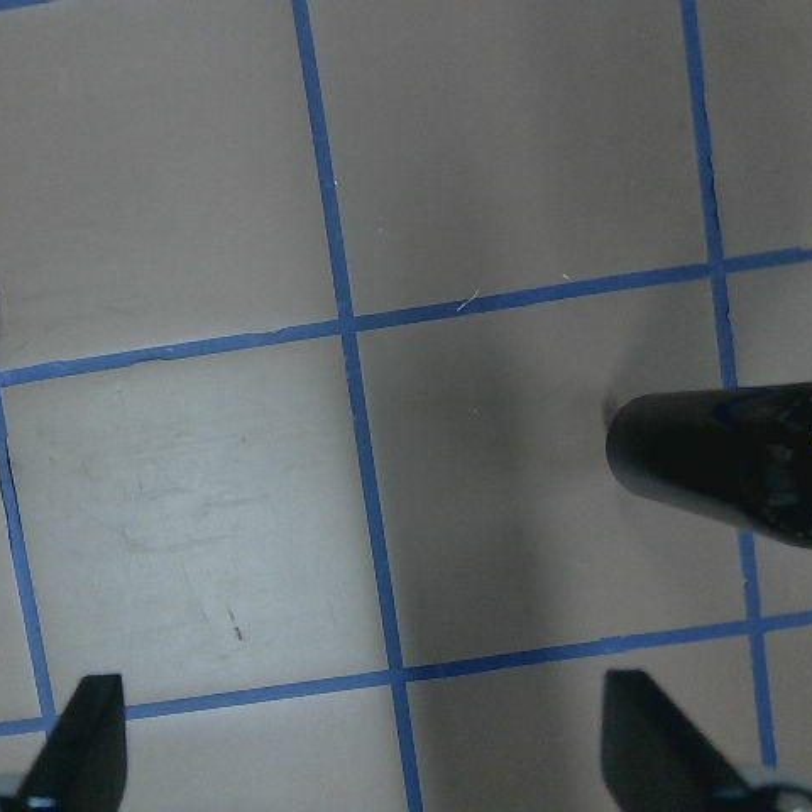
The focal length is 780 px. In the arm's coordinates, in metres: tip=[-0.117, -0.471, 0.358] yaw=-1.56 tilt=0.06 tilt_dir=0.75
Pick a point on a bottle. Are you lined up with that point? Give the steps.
Bottle: pixel (741, 457)
Going straight down, the gripper lands at: (336, 459)
Error right in the picture ≈ 0.176 m
Error up in the picture ≈ 0.023 m
Picture right, in the arm's axes = (cos(yaw), sin(yaw)) = (cos(-1.56), sin(-1.56)) = (0.011, -1.000)
Picture up, in the arm's axes = (-sin(yaw), cos(yaw)) = (1.000, 0.011)
Move = error right * picture right + error up * picture up = 0.176 * (0.011, -1.000) + 0.023 * (1.000, 0.011) = (0.025, -0.176) m
New position = tip + move = (-0.117, -0.471) + (0.025, -0.176) = (-0.092, -0.647) m
Distance to move = sqrt(0.025^2 + (-0.176)^2) = 0.178 m
Lined up (within 0.02 m)? 0.178 >= 0.02, so no
